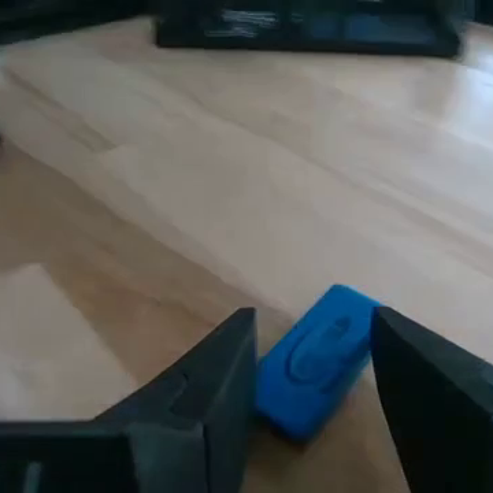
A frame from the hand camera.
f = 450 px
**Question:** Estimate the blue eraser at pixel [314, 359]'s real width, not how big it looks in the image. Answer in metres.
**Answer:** Roughly 0.020 m.

